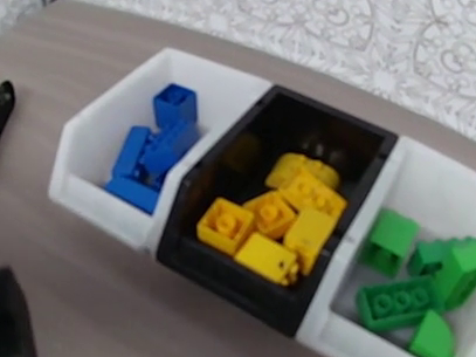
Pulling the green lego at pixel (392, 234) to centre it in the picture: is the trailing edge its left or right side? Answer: right
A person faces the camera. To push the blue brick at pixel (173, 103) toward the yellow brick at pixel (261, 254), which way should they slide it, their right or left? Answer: left
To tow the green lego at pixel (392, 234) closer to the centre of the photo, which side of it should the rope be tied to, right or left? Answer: left
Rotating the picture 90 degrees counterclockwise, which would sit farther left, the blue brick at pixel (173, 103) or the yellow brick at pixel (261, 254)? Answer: the blue brick
